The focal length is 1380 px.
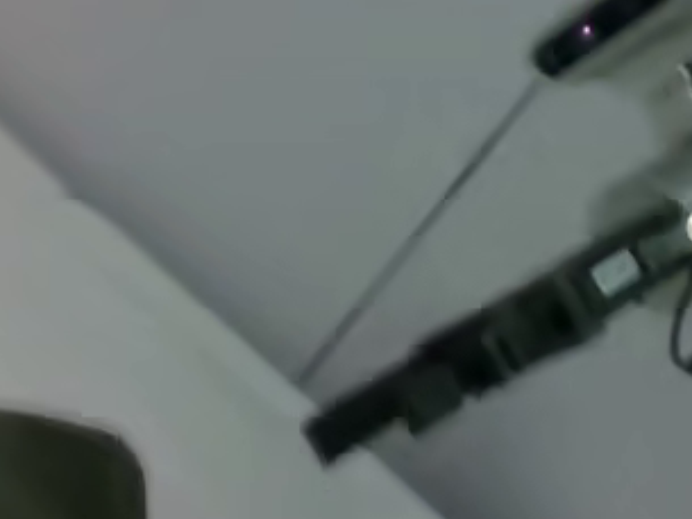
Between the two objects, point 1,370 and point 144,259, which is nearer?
point 1,370

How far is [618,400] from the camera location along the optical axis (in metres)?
0.882

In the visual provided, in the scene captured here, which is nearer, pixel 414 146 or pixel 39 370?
pixel 39 370

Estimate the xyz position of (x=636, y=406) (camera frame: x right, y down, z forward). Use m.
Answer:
(0.186, 0.095, 0.879)

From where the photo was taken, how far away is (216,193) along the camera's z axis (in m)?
0.970

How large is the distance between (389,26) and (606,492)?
342 millimetres

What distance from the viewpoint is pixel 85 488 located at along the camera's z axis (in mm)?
418

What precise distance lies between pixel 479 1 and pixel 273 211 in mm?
200

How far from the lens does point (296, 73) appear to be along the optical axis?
0.954 meters

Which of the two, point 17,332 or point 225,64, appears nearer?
point 17,332

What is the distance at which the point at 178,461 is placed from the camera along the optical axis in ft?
2.190

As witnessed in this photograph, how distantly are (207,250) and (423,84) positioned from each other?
191 mm

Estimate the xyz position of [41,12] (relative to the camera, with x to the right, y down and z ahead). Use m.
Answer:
(-0.219, -0.179, 1.015)

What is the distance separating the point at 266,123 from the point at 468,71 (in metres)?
0.146

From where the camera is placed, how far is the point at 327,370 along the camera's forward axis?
94.1 cm

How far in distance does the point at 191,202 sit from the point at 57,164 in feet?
0.350

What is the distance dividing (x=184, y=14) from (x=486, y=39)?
0.218 meters

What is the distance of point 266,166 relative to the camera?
0.959m

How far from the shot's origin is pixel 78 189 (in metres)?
0.998

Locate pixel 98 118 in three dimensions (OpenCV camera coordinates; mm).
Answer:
(-177, -101, 1000)

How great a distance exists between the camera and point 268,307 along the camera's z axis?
37.62 inches
